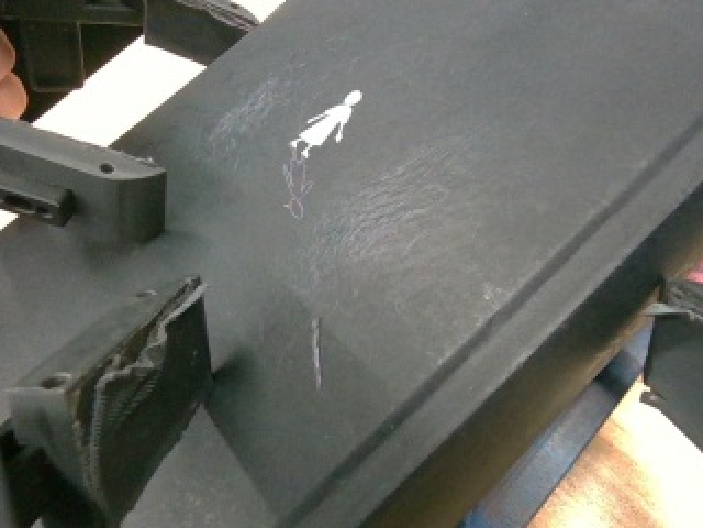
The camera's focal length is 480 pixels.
Camera distance of the spot at [45, 177]? Use mm.
111
Camera distance of the spot at [249, 141]? Use mm.
134
Camera distance of the spot at [622, 188]? Use mm.
76
Camera distance of the spot at [291, 359]? Use mm.
88
Camera distance of the spot at [519, 203]? Use mm.
82
Camera distance of the spot at [394, 221]? Use mm.
101
